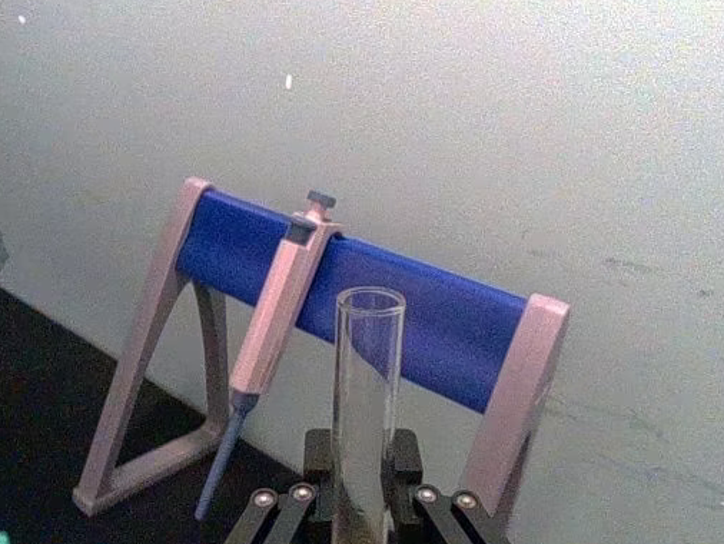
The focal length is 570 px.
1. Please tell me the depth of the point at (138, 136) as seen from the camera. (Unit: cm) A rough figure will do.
60 centimetres from the camera.
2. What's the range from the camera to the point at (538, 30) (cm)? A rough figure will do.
That's 39 centimetres.
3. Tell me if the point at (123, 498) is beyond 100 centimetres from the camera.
No
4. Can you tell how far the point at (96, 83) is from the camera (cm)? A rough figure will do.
Roughly 63 centimetres from the viewpoint.
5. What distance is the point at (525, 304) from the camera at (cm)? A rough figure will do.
31 centimetres from the camera.
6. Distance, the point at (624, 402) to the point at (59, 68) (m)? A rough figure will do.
That's roughly 0.69 metres.
